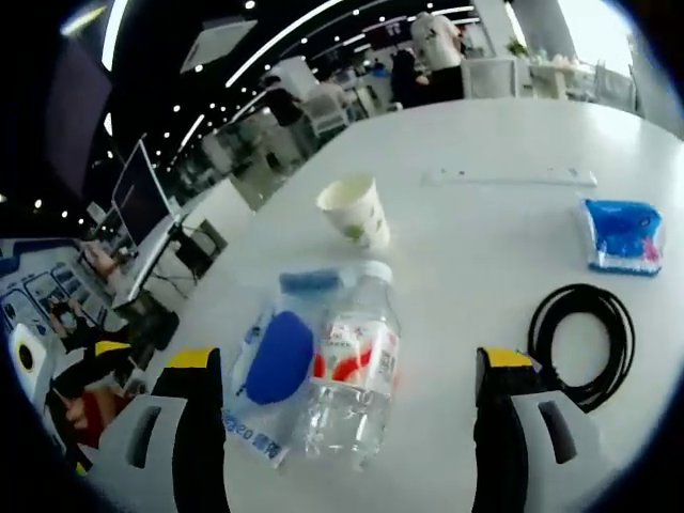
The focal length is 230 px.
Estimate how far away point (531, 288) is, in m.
0.148
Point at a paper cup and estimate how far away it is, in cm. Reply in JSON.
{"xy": [345, 207], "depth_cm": 21.9}
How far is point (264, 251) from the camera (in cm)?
39.8
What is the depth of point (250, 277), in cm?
36.0
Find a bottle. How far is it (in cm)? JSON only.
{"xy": [364, 326], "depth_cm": 14.8}
